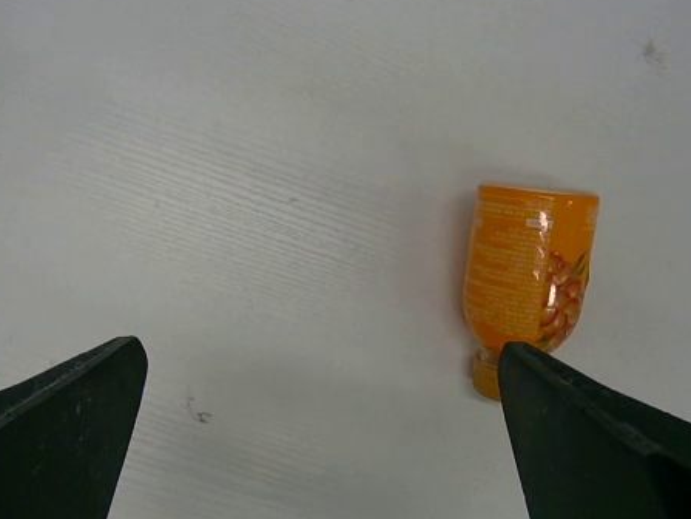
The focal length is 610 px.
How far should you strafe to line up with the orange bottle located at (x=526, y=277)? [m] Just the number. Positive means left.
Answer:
-0.095
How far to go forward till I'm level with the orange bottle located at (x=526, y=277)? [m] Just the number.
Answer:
0.109
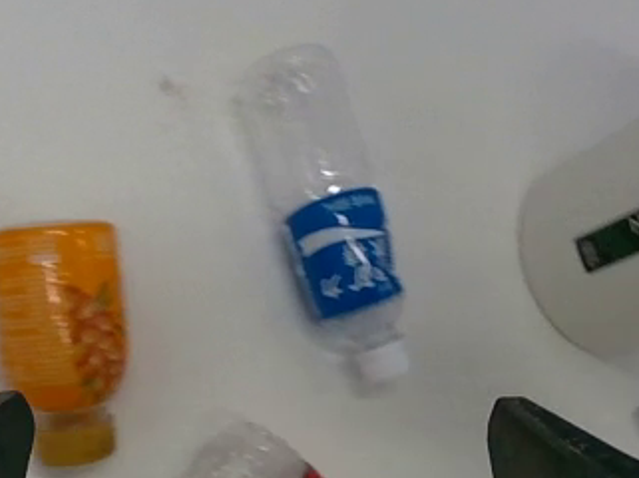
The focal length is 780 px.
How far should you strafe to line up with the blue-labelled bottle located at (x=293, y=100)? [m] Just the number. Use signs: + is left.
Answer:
-0.007
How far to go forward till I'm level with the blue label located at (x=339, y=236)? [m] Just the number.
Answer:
0.243
